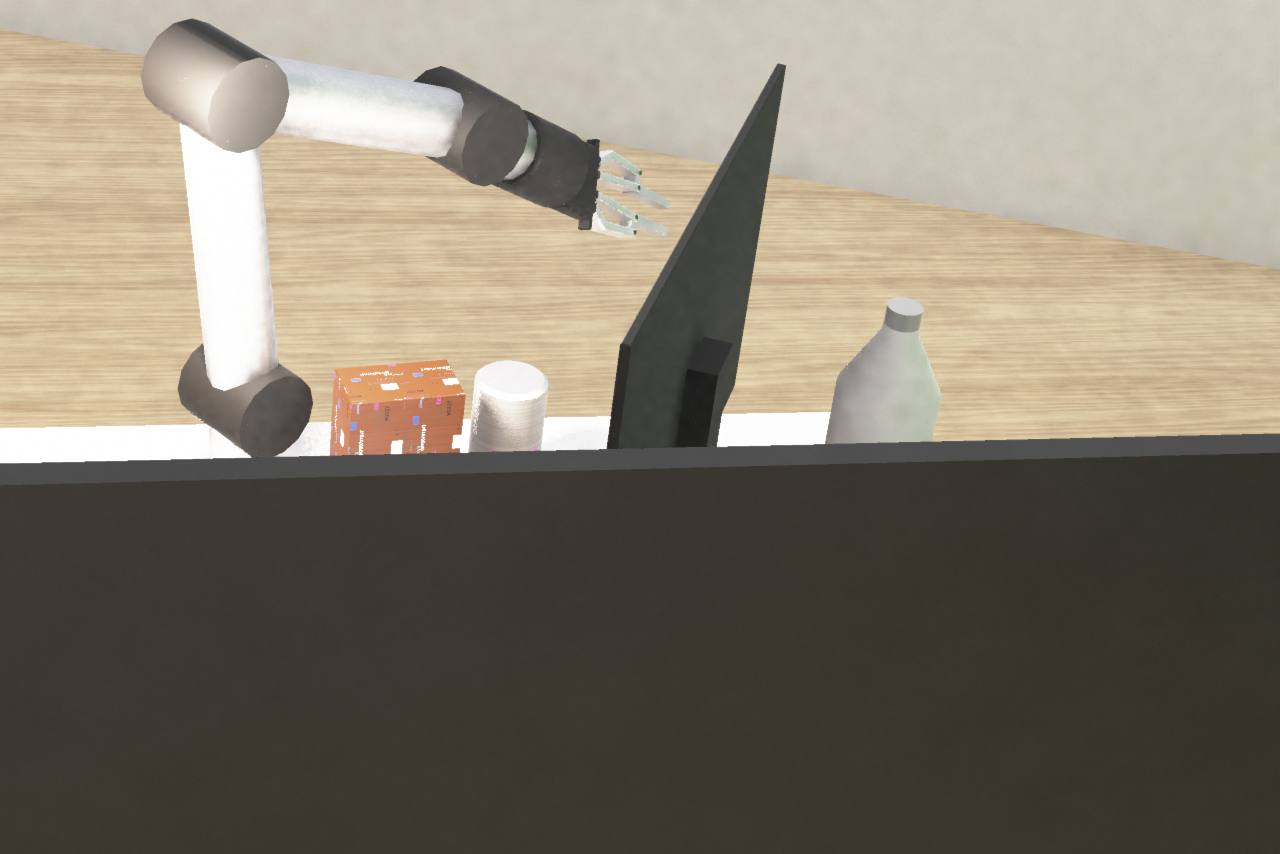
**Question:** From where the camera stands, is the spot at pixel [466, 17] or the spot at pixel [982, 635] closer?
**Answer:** The spot at pixel [982, 635].

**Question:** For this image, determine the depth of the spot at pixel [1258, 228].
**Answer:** 15.1 feet.

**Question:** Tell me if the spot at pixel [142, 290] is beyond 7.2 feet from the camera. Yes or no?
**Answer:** Yes.

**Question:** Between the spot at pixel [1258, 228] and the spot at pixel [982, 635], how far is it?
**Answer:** 11.0 feet.

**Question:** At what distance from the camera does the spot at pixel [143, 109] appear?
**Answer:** 15.3 feet.

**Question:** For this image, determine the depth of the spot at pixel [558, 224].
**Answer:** 14.6 feet.

